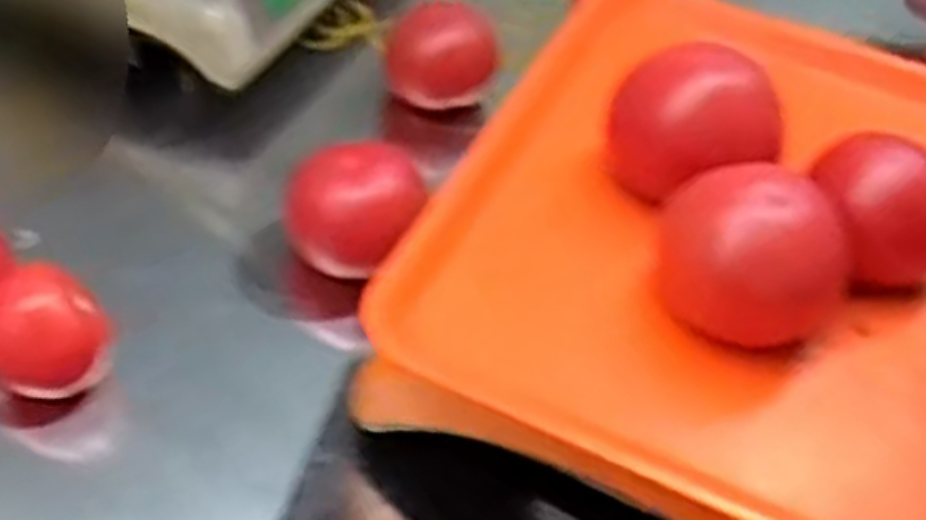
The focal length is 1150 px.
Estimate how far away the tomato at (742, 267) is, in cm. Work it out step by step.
Endpoints: (658, 255), (850, 257)
Physical size ≈ 7.6 cm
Size in pixels = √((850 − 658)² + (257 − 255)²) = 192 px
Distance = focal length × physical size / size in pixels = 1150 × 7.6 / 192 = 45.5 cm
